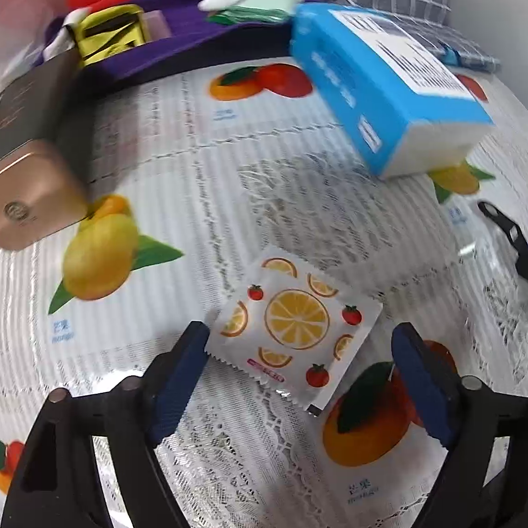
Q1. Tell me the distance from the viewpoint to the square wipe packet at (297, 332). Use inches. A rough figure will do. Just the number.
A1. 5

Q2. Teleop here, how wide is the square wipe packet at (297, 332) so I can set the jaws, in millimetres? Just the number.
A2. 64

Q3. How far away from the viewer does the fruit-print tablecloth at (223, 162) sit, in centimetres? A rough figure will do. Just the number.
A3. 16

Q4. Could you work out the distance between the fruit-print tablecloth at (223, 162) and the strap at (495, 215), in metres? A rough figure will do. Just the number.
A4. 0.17

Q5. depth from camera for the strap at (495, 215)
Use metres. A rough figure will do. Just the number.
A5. 0.15

